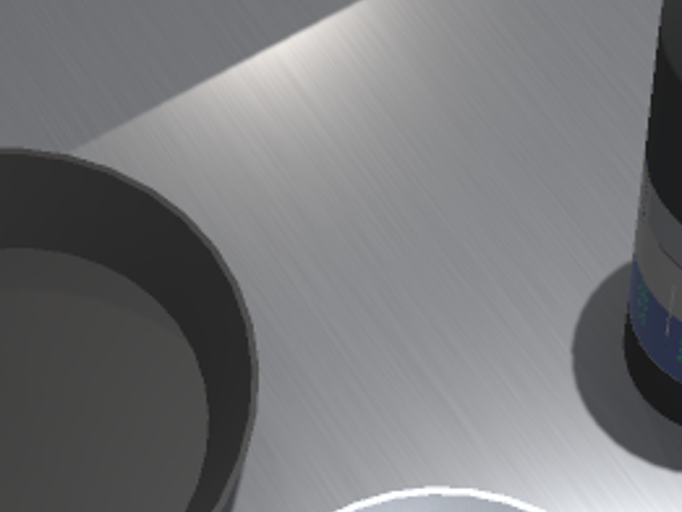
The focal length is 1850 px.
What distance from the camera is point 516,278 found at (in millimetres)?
835

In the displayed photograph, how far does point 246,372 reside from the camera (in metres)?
0.777

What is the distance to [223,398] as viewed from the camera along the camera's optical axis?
79.6 centimetres

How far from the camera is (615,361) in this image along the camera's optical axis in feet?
2.658

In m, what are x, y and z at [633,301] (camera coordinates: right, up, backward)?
(0.121, -0.018, -0.759)

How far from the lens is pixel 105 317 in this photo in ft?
2.748

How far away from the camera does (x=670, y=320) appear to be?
724 millimetres

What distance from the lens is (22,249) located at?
33.81 inches

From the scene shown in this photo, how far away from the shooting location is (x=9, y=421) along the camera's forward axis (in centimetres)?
81.6

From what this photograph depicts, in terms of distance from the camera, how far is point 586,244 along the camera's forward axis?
84.1 cm
